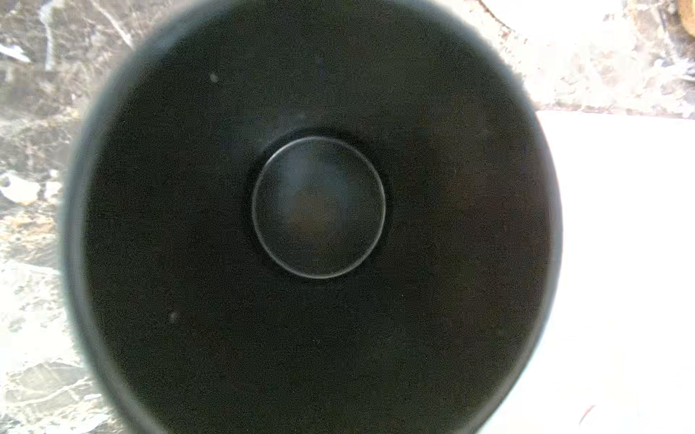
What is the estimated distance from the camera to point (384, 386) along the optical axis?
2.49 inches

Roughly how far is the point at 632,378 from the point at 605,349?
0.037 metres

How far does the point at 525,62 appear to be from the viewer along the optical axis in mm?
141

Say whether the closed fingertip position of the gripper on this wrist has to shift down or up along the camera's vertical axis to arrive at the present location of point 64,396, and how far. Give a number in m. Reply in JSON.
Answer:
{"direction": "down", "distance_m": 0.040}

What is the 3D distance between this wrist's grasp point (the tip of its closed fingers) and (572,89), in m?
0.192

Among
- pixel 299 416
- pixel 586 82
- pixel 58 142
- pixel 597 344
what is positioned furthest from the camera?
pixel 597 344

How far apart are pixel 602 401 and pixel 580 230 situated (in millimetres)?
127

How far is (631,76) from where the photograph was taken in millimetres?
152

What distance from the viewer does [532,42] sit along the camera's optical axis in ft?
0.460

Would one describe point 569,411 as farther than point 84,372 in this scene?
Yes

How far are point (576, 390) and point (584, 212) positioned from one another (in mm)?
122

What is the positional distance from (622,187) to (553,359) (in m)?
0.116

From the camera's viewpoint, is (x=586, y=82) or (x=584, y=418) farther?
(x=584, y=418)

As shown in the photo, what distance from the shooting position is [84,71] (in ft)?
0.370

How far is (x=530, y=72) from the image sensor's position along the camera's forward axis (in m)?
0.142

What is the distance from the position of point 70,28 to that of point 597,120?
0.939 feet

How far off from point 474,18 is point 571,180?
10.8 cm

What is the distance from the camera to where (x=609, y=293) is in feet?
0.551

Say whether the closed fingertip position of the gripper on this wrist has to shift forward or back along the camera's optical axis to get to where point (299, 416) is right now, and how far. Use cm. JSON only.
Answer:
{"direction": "back", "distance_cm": 3.8}

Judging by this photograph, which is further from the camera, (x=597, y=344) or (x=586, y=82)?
(x=597, y=344)

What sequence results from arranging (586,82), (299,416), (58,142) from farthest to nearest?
(586,82)
(58,142)
(299,416)

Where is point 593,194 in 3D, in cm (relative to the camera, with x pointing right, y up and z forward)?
(16.0, 1.4, 15.5)

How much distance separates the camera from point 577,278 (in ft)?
0.533

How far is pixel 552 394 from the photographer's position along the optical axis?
17.3 cm

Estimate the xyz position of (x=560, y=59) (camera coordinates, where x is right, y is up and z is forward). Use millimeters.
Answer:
(128, 87, 144)

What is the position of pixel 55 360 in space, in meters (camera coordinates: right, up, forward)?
(-0.151, -0.070, 0.127)

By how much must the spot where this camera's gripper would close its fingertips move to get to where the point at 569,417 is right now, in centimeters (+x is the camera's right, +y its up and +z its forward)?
(16.4, -8.7, 8.2)
